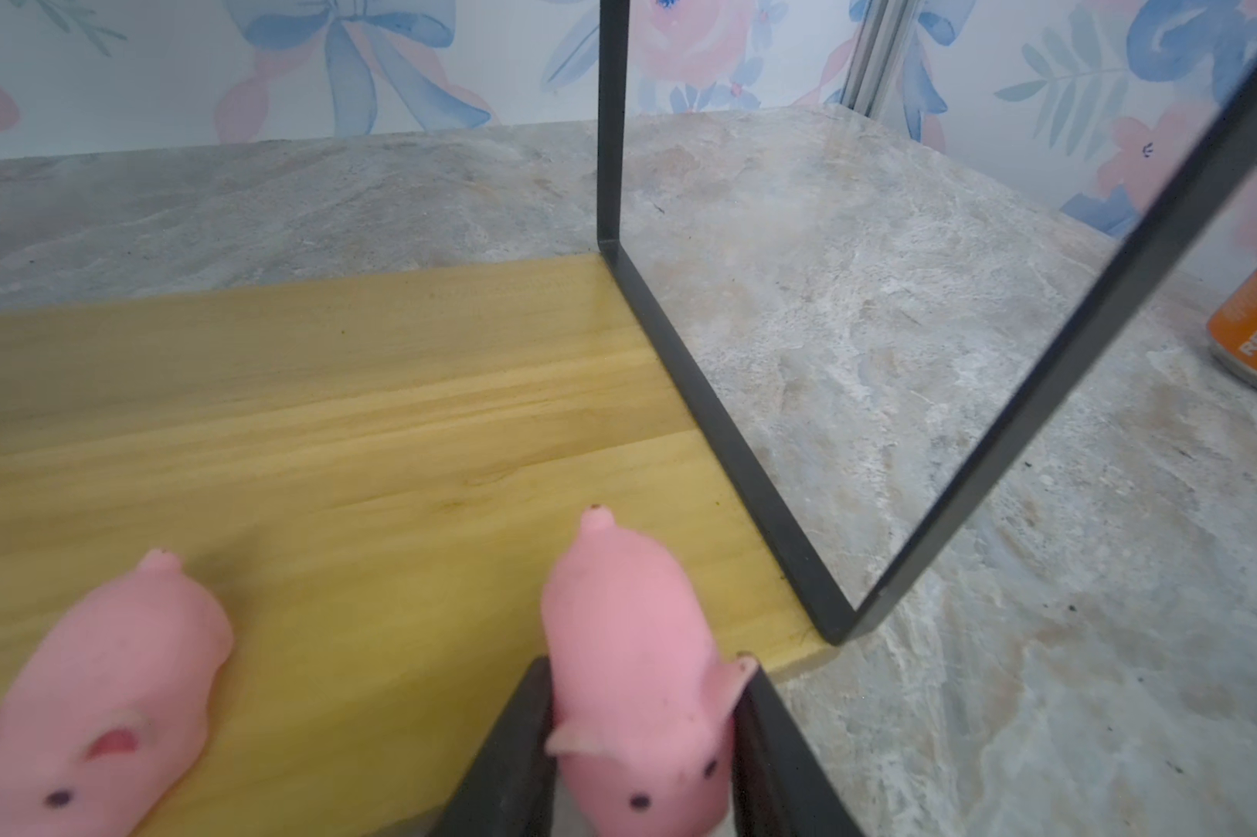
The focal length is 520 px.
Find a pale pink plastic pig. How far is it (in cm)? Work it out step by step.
Position in the image: (647, 690)
Opposite edges: (552, 671), (755, 671)
Size in pixels = 755 − 552 = 203 px
Real size ≈ 3.3 cm
Distance from the camera = focal length × real size ÷ size in pixels = 520 × 3.3 ÷ 203 = 8.5 cm
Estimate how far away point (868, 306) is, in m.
0.28
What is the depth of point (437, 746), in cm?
11.5
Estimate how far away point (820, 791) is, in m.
0.06
